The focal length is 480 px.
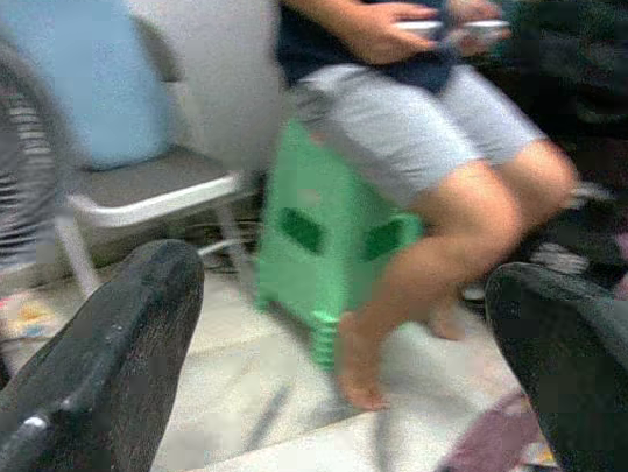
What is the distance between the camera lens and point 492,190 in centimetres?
77.6

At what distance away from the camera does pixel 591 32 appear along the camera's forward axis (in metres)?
0.994

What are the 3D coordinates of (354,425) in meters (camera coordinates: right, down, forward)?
(0.088, 0.416, 1.020)

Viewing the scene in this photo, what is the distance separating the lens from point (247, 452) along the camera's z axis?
3.088ft

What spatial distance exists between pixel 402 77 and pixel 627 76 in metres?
0.517

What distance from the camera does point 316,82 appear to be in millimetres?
846

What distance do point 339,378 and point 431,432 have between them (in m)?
0.234

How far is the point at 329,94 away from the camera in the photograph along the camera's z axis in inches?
33.18

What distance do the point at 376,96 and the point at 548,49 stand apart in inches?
20.34

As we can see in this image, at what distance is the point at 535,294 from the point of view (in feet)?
0.279

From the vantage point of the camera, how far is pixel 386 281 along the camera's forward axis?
0.905 meters

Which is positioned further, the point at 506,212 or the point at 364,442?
the point at 364,442

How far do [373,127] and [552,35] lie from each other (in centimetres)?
55.1

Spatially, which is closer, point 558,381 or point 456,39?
point 558,381

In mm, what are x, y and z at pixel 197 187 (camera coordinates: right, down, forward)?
(-266, -110, 1076)

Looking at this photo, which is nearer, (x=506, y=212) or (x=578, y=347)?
(x=578, y=347)

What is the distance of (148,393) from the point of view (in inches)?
2.87

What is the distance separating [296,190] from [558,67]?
65.0 cm

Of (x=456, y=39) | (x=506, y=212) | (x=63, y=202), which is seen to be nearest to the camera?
(x=63, y=202)

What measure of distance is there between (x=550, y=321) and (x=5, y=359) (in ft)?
2.601

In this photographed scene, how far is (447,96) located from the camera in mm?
870

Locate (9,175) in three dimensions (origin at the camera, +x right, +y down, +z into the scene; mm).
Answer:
(-338, -67, 526)

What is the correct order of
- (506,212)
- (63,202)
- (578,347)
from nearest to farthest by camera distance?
(578,347)
(63,202)
(506,212)
